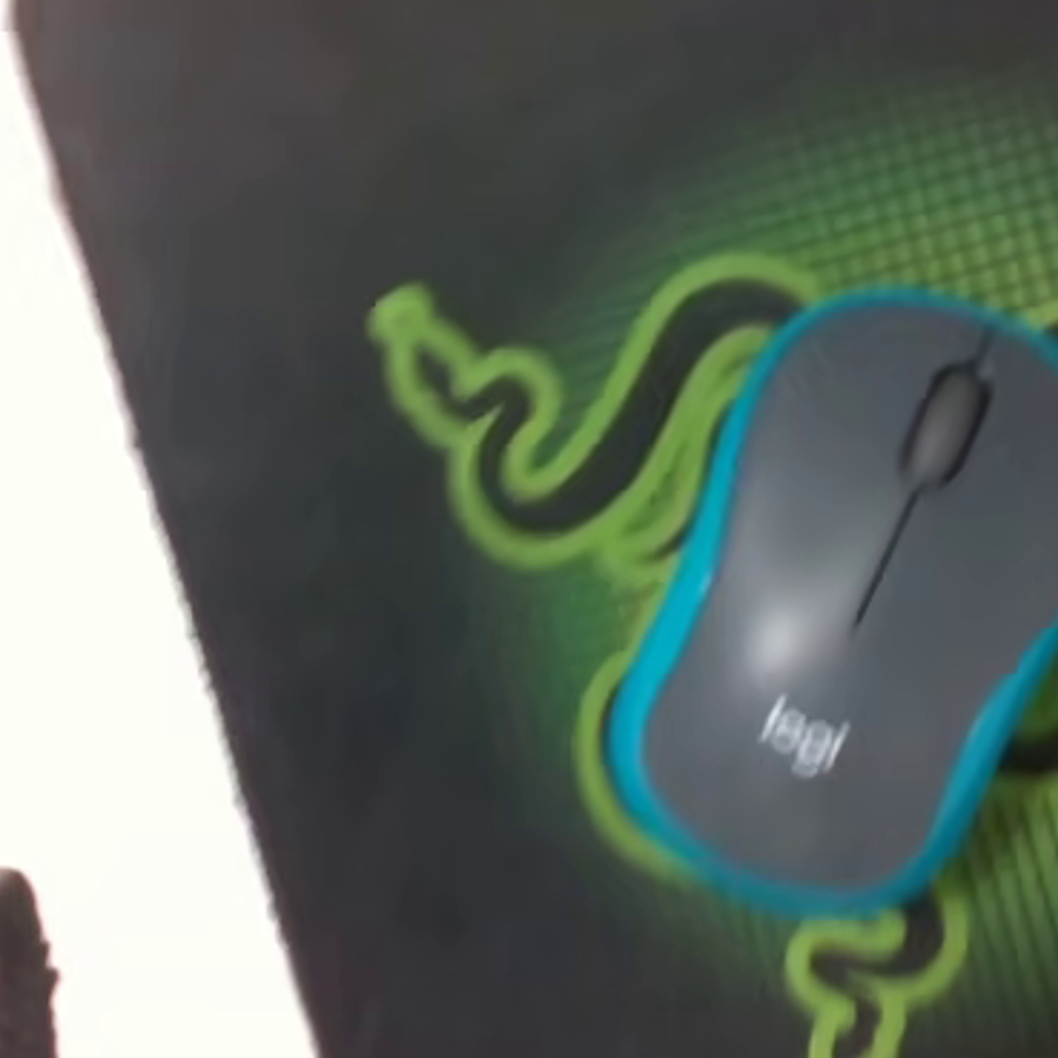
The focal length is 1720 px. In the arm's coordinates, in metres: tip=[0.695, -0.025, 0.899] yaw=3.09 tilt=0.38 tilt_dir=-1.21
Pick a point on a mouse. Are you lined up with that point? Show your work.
Mouse: at (910, 529)
Going straight down, the gripper lands at: (813, 726)
Error right in the image ≈ 0.013 m
Error up in the image ≈ 0.028 m
Image right, in the arm's axes = (cos(yaw), sin(yaw)) = (cos(3.09), sin(3.09)) = (-0.999, 0.052)
Image up, in the arm's axes = (-sin(yaw), cos(yaw)) = (-0.052, -0.999)
Move = error right × image right + error up × image up = 0.013 × (-0.999, 0.052) + 0.028 × (-0.052, -0.999) = (-0.014, -0.027) m
Target = tip + move = (0.695, -0.025) + (-0.014, -0.027) = (0.681, -0.052) m
Distance to move = √((-0.014)² + (-0.027)²) = 0.030 m
Lined up (within 0.02 m)? 0.030 ≥ 0.02, so no
